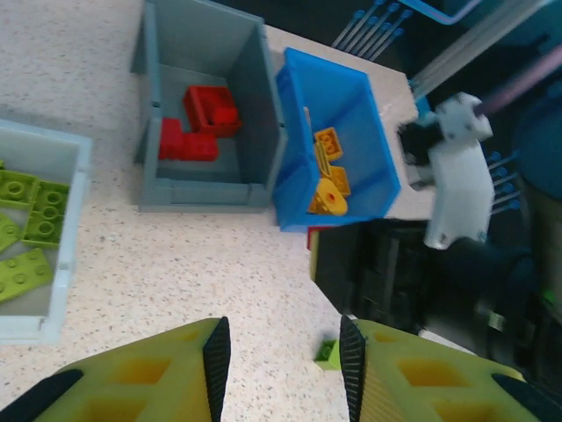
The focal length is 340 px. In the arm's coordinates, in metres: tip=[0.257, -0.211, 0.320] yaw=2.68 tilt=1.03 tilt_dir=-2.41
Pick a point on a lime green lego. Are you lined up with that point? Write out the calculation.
Lime green lego: at (24, 272)
Spot straight below the gripper: (124, 362)
Gap right in the picture ~ -0.101 m
Gap up in the picture ~ 0.070 m
Picture right, in the arm's axes = (cos(yaw), sin(yaw)) = (cos(2.68), sin(2.68)) = (-0.895, 0.445)
Picture up, in the arm's axes = (-sin(yaw), cos(yaw)) = (-0.445, -0.895)
Move = gap right * picture right + gap up * picture up = -0.101 * (-0.895, 0.445) + 0.070 * (-0.445, -0.895) = (0.059, -0.108) m
New position = tip + move = (0.257, -0.211) + (0.059, -0.108) = (0.316, -0.319) m
Length of the move = sqrt(0.059**2 + (-0.108)**2) = 0.123 m
Lined up (within 0.02 m)? 0.123 >= 0.02, so no
